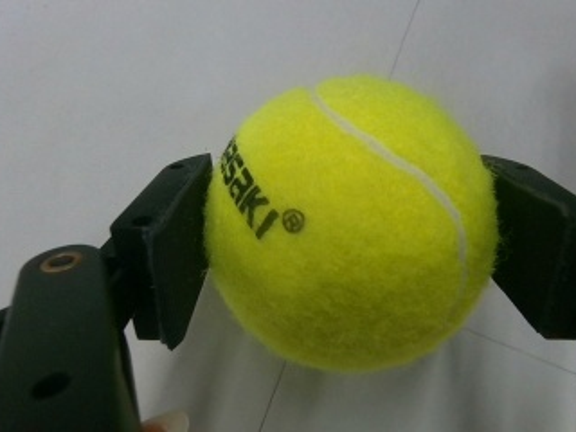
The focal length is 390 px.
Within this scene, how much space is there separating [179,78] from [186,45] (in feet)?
0.052

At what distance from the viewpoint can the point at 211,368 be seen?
11.1 centimetres

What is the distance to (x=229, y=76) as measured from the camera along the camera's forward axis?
0.148m

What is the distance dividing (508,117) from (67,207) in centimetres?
16.8

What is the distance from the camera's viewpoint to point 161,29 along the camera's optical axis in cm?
15.3

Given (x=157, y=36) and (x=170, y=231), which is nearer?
(x=170, y=231)

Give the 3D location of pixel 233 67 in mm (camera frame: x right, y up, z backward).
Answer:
(-21, 56, -150)

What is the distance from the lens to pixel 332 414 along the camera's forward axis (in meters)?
0.110

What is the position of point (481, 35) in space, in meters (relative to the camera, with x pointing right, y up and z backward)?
(0.090, 0.084, -0.174)

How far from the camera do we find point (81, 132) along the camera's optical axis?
133 millimetres

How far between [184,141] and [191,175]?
0.148 ft

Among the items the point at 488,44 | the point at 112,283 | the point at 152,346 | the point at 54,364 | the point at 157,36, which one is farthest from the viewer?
the point at 488,44

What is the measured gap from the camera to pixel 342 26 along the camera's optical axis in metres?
0.165

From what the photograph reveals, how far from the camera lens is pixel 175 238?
3.30 inches

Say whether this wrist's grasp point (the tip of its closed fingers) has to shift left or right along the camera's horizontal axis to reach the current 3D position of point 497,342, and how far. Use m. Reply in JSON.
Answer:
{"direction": "right", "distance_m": 0.055}

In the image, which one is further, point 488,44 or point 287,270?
point 488,44

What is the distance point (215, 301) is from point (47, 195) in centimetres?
6.0

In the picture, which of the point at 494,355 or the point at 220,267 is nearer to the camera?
the point at 220,267

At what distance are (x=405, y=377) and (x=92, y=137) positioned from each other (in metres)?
0.125

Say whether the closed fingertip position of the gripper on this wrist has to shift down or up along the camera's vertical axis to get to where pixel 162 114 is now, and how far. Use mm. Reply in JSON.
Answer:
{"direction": "up", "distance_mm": 31}

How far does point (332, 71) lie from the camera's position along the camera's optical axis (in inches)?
6.13

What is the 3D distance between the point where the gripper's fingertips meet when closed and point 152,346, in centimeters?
6.5

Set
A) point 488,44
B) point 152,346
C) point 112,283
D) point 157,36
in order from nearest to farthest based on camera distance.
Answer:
point 112,283, point 152,346, point 157,36, point 488,44

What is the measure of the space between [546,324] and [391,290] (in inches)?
1.61

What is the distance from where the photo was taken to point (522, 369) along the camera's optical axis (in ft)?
0.393

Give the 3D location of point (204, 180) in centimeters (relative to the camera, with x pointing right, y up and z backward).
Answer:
(-2.1, 0.9, -10.0)

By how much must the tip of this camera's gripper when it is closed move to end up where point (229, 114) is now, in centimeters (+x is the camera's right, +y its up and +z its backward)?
(-3.4, 3.2, -3.5)
